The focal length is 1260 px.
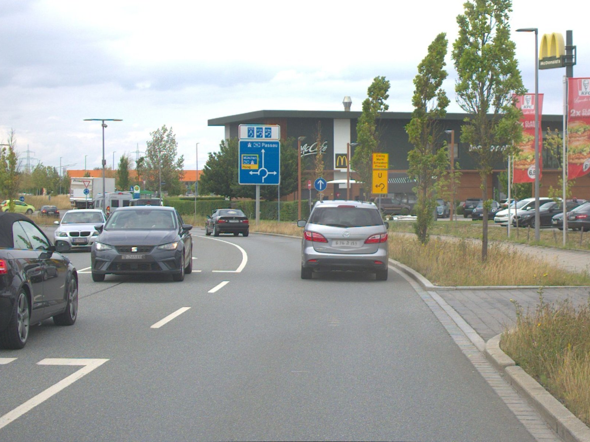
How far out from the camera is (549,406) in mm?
9215

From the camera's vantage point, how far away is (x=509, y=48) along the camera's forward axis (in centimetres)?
2627

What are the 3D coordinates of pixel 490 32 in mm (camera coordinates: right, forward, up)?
(4110, 26515, 3938)

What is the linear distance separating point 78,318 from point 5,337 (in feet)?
7.73

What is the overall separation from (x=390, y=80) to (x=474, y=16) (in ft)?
70.9

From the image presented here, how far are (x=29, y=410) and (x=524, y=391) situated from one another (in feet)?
13.1

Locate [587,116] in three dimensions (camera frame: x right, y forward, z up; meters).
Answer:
(11.38, 49.04, 4.06)

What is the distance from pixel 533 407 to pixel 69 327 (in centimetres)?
728

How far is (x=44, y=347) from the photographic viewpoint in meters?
13.3

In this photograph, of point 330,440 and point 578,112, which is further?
point 578,112

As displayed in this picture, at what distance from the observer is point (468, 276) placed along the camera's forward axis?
24237 mm

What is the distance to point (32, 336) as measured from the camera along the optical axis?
1292 cm

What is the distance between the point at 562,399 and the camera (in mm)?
9528

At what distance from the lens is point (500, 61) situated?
2629 centimetres

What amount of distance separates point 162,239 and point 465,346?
1065 centimetres

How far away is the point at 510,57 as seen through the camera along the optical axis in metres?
26.2

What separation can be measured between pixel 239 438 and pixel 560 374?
11.2ft

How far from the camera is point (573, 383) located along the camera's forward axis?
9778 millimetres

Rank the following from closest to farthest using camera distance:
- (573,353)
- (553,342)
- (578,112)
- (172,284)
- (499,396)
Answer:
(499,396) < (573,353) < (553,342) < (172,284) < (578,112)

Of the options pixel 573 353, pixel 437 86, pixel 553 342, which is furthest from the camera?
pixel 437 86

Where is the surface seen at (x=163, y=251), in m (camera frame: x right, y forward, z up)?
(-2.45, 23.54, -0.57)

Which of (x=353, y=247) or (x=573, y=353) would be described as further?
(x=353, y=247)

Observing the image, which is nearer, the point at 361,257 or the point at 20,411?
the point at 20,411
